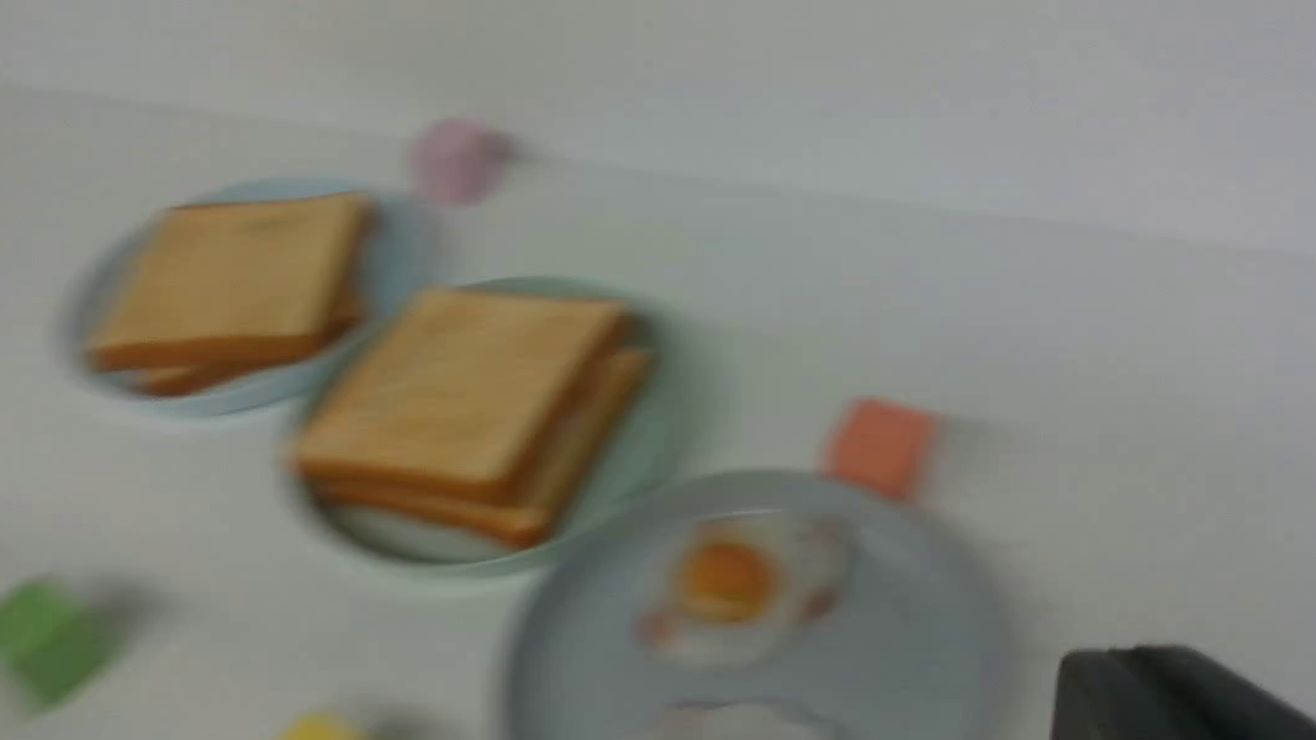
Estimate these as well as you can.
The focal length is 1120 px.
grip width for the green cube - 4.5 centimeters.
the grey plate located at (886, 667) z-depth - 43.2 centimeters.
